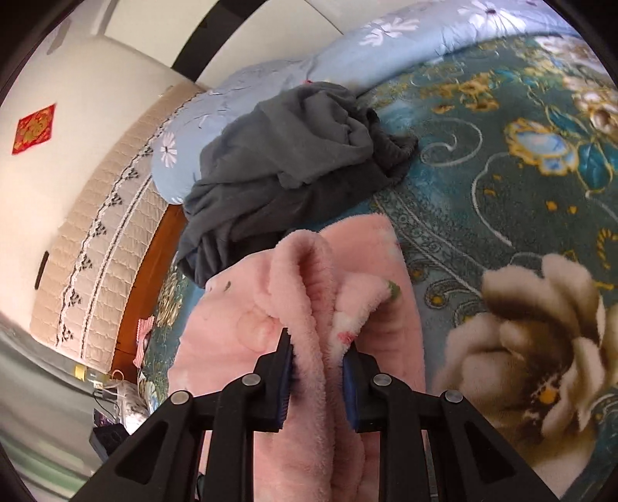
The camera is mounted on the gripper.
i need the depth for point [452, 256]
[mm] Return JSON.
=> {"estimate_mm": 154}
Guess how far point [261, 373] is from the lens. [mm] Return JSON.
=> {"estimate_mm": 88}
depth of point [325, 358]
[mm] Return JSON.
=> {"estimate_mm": 101}
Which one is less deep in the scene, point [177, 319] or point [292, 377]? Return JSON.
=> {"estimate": "point [292, 377]"}
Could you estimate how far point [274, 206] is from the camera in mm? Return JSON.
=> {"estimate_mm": 273}
